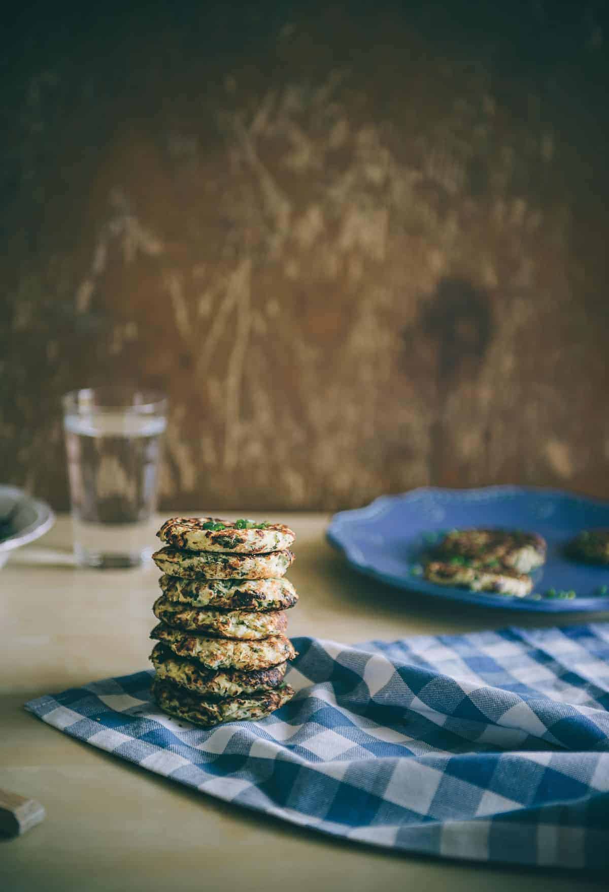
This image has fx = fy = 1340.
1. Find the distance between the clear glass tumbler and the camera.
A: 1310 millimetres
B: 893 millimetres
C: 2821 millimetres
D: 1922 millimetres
B
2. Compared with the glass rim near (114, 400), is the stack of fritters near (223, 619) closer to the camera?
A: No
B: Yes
B
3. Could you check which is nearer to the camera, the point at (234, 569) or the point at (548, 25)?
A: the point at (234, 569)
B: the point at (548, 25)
A
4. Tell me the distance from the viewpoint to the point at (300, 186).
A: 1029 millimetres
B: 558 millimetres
A
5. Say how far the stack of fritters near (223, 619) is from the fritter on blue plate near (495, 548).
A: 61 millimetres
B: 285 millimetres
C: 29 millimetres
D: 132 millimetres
B
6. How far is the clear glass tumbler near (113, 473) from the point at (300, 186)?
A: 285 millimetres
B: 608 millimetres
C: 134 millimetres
A
